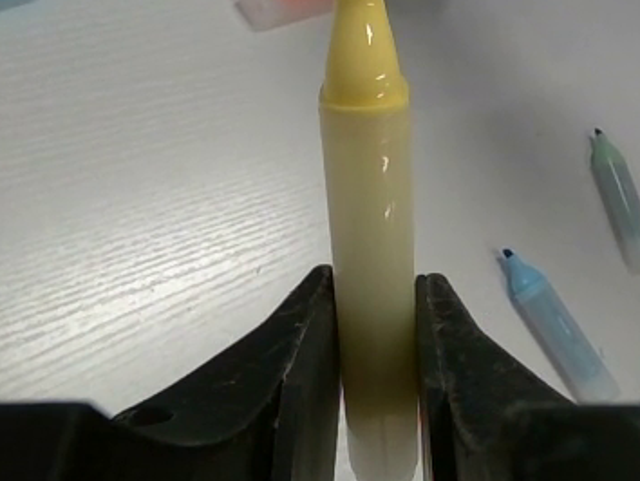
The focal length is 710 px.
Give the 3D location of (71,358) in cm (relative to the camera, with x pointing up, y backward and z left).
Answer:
(-4.7, -29.9, 9.8)

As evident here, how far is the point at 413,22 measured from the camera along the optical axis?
46.2 centimetres

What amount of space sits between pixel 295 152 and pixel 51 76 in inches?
4.83

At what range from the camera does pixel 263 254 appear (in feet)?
1.148

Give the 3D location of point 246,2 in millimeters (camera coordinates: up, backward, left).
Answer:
(137, -410, 42)

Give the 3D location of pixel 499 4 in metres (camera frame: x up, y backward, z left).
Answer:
(0.176, -0.508, -0.134)

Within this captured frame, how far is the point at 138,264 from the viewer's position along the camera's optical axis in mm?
325

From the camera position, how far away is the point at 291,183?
37.3cm

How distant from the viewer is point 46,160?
0.330 meters

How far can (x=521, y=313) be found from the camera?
0.393m

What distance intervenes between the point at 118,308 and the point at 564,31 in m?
0.396

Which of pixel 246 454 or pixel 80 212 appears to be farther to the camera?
pixel 80 212

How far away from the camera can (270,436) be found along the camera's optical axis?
0.217 feet

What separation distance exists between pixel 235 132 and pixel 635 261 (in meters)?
0.266

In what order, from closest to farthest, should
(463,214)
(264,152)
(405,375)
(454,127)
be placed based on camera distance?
(405,375) < (264,152) < (463,214) < (454,127)

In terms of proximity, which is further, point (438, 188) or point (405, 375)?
point (438, 188)

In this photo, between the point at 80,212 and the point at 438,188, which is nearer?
the point at 80,212

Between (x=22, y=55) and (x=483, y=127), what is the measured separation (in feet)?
0.865

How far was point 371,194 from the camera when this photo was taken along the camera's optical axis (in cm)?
11.2

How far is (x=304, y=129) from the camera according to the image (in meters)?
0.391

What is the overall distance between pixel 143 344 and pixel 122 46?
0.157 m

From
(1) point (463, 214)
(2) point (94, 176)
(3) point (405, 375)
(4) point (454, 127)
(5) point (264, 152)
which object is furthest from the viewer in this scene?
(4) point (454, 127)

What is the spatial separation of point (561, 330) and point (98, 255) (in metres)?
0.241
